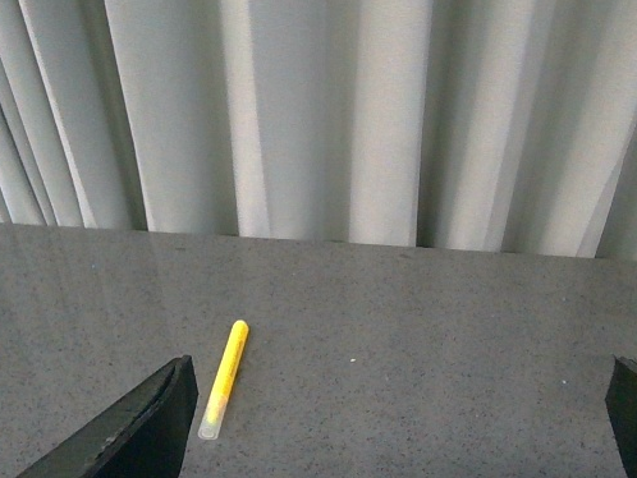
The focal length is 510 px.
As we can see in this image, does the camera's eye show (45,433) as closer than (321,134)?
Yes

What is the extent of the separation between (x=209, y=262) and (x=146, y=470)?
0.56 meters

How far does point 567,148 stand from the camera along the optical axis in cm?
61.1

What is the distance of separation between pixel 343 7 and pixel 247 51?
0.11 meters

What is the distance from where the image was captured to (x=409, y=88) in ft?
1.85

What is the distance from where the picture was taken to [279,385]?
442 mm

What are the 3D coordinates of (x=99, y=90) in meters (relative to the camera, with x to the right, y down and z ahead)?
(-0.258, -0.175, 0.628)

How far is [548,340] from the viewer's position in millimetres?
498

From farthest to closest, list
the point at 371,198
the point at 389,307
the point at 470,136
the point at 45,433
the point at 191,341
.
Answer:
the point at 371,198
the point at 470,136
the point at 389,307
the point at 191,341
the point at 45,433

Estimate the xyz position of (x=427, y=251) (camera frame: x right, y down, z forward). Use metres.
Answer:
(0.143, 0.016, 0.661)

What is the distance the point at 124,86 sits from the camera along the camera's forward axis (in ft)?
1.90

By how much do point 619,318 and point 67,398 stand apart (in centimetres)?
55.0

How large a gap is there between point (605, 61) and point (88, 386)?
2.005 ft

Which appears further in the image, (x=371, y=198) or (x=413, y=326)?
(x=371, y=198)

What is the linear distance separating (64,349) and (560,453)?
17.54 inches

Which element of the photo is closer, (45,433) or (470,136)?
(45,433)

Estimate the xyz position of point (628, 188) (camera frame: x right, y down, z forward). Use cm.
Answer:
(40.2, -6.6, 64.0)

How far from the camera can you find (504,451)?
0.38 meters

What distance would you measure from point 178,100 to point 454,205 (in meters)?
0.36

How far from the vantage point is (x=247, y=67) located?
56.8 cm

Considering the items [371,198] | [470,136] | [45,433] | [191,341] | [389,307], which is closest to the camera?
[45,433]

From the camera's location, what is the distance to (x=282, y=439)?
0.39 metres

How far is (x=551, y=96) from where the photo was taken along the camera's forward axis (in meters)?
0.60
